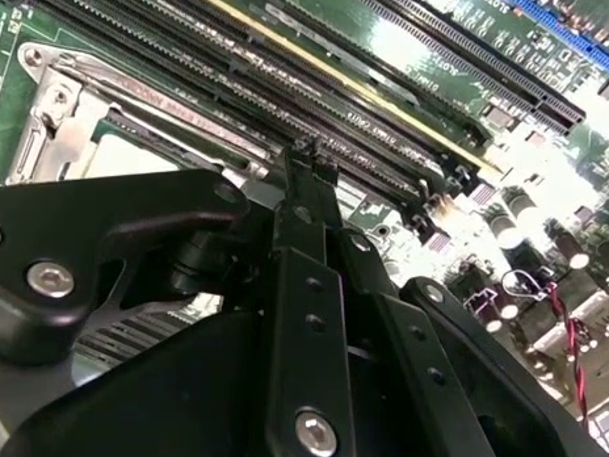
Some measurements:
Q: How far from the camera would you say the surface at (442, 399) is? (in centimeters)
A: 8.1 cm.
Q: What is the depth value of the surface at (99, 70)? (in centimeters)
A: 15.0 cm.
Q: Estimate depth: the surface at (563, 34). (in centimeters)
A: 14.0 cm.
